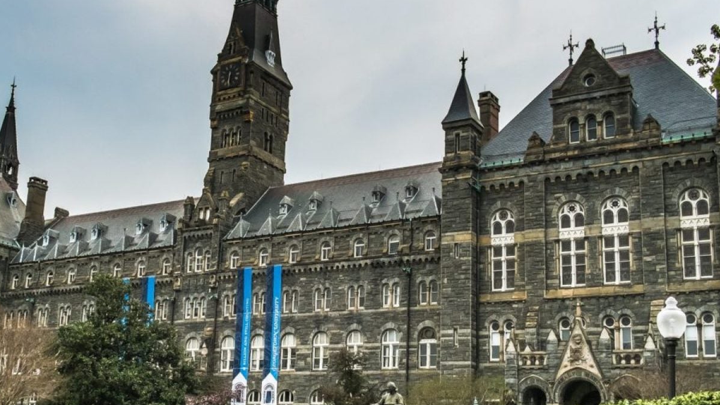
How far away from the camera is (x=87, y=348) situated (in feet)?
156

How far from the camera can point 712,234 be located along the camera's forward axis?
44.1m

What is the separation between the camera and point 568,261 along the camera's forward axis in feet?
154

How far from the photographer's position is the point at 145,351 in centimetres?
4968

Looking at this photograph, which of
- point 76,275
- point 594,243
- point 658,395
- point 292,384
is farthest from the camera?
point 76,275

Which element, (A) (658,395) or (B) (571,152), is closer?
(A) (658,395)

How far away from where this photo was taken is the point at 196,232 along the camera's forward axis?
63288 millimetres

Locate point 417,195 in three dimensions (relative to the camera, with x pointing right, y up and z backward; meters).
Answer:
(3.58, 0.41, -58.13)

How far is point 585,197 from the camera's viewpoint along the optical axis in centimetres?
4727

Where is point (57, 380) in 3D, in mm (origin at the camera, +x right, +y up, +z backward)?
(-16094, -9474, -47142)

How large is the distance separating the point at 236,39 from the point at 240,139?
8.54m

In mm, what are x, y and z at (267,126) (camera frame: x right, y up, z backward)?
(-7116, 5800, -70088)

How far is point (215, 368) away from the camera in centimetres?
5874

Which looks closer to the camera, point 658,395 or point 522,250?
point 658,395

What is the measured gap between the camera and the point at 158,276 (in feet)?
211

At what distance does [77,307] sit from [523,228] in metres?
35.9

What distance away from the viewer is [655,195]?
45515 mm

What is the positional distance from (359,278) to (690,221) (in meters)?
19.6

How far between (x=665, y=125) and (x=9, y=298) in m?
50.1

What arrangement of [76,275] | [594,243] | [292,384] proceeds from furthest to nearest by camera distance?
[76,275]
[292,384]
[594,243]

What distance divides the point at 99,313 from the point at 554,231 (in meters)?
24.7

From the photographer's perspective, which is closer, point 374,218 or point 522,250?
point 522,250

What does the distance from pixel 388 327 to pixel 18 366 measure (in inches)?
832
